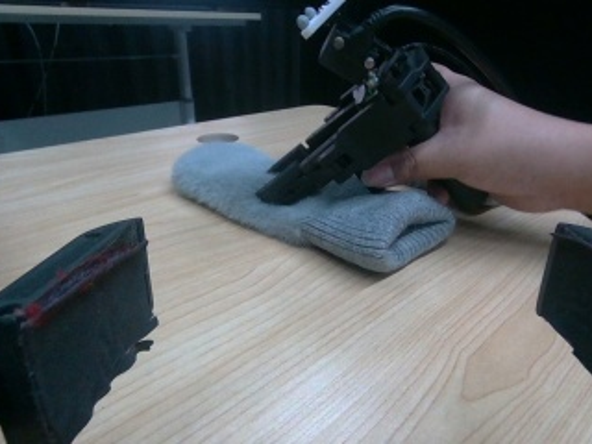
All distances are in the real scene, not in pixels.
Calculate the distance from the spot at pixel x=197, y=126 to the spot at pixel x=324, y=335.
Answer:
42.9 centimetres
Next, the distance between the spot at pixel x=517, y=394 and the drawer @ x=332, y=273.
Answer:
No drawer in view, so I can't say.
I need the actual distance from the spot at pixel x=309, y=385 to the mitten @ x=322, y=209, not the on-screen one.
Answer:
12.1 centimetres
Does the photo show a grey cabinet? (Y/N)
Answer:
N
